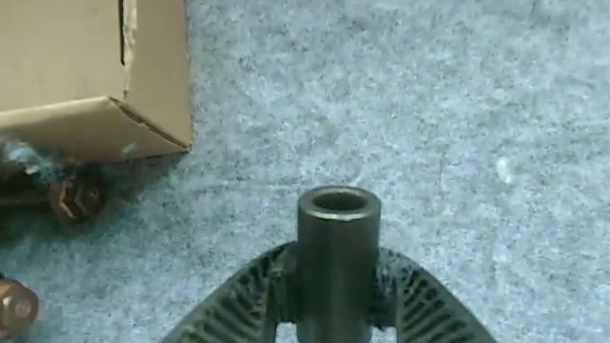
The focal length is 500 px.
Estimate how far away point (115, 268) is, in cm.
19.0
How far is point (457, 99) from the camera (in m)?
0.191
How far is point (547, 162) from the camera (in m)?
0.182
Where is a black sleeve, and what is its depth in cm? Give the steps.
Location: (337, 253)
Opposite edges: (296, 269), (374, 273)
Span in pixels = √((374 - 296)² + (273 - 269)²) = 78 px
Real span ≈ 1.7 cm
Depth = focal length × real span / span in pixels = 500 × 1.7 / 78 = 10.9 cm
